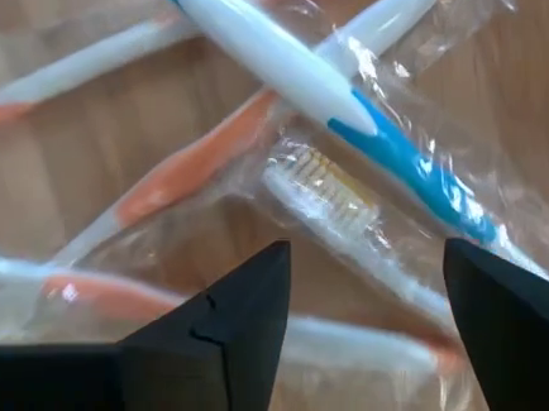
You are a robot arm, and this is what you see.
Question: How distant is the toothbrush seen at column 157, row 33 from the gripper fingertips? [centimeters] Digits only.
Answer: 8.6

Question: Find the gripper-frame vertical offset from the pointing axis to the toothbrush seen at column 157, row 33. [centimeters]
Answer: up by 5.5

